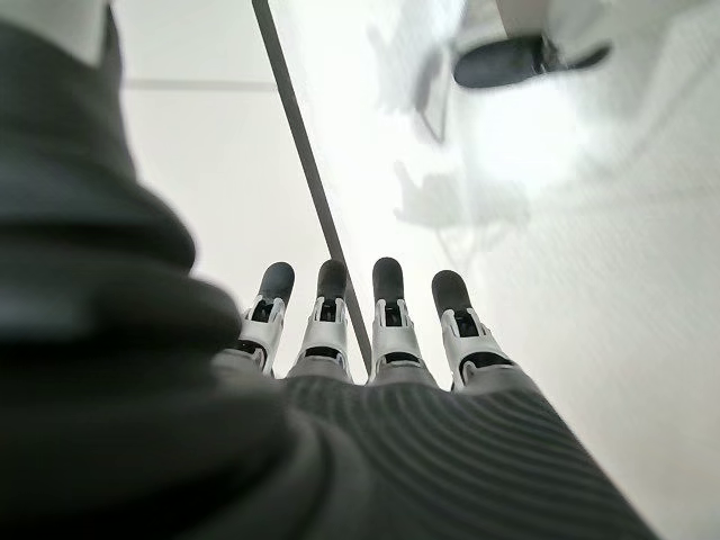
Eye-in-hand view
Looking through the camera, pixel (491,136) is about 0.498 meters away.
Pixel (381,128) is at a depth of 0.545 meters.
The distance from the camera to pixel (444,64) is 0.481 meters.
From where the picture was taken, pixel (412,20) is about 0.471 meters away.
